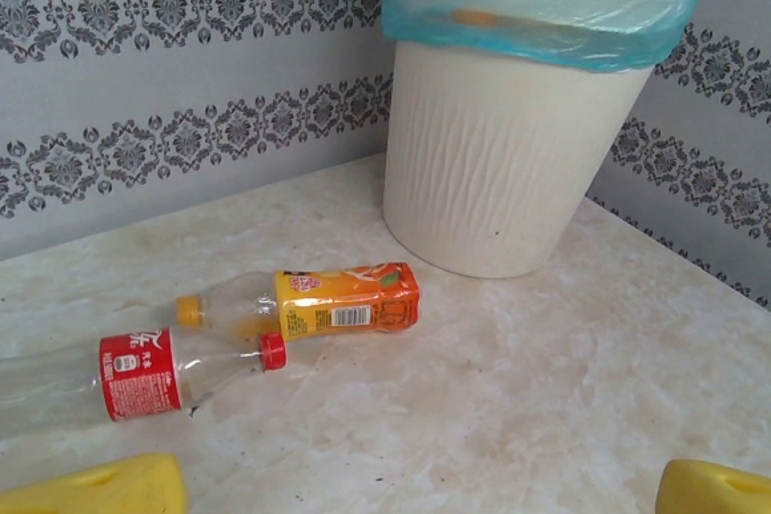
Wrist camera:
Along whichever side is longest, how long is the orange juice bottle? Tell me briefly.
Looks like 7.8 inches.
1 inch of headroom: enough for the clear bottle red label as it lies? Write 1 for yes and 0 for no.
0
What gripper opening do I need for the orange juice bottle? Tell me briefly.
I'd put it at 2.2 inches.
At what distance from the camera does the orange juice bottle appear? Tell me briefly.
I'd estimate 18.0 inches.
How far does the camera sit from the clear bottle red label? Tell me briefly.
Somewhere near 14.0 inches.
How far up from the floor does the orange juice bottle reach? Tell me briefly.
It's 2.4 inches tall.
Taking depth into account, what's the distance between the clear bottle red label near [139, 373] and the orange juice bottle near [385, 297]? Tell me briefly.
~7.8 inches
